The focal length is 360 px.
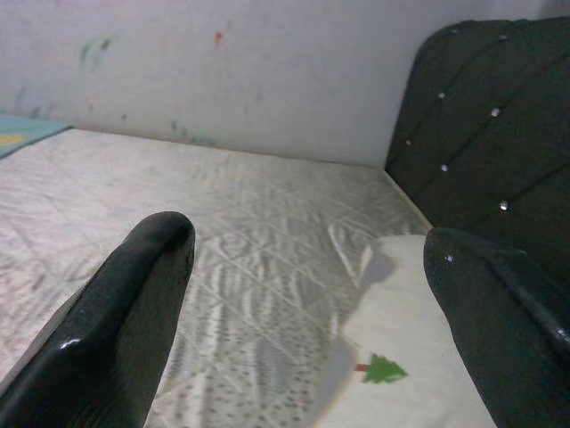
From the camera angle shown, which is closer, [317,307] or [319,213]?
[317,307]

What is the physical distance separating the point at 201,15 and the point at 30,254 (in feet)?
3.036

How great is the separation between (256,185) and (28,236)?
1.951ft

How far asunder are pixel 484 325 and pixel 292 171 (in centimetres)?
120.3

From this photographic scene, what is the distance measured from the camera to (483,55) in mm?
920

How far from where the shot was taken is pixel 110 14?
118.7 cm

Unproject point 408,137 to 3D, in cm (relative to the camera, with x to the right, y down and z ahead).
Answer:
(40.6, -25.9, 124.8)

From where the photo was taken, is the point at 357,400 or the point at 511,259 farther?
the point at 357,400

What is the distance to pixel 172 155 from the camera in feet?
3.988

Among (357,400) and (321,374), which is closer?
(357,400)

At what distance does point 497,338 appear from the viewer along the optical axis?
7.2 centimetres

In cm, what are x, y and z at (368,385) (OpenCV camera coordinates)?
(8.3, 18.4, 38.7)

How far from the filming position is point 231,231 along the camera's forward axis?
2.802 ft

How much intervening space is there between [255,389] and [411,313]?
235 mm

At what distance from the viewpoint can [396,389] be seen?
372 millimetres

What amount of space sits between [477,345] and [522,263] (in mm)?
20

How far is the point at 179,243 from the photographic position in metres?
0.087

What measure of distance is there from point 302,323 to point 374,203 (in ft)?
1.959

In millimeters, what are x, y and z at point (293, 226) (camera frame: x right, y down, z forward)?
(9, 32, 925)

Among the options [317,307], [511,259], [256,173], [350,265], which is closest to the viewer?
[511,259]

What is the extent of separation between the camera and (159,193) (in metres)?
0.958

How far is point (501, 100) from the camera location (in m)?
0.826

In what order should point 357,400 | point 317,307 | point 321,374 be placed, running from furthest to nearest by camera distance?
1. point 317,307
2. point 321,374
3. point 357,400
